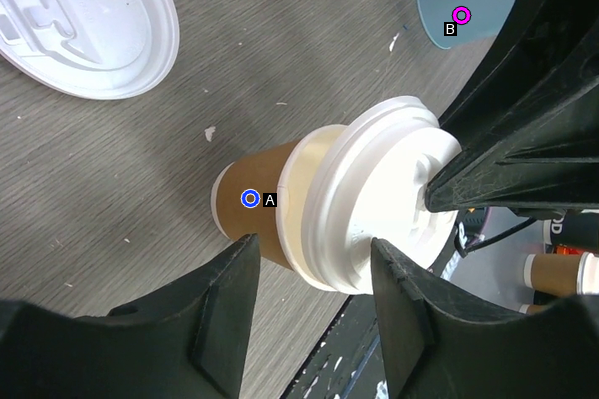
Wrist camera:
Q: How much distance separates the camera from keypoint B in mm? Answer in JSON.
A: {"estimate_mm": 386}
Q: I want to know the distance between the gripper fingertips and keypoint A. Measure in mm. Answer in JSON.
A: {"estimate_mm": 56}
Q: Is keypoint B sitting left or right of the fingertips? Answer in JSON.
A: {"estimate": "right"}
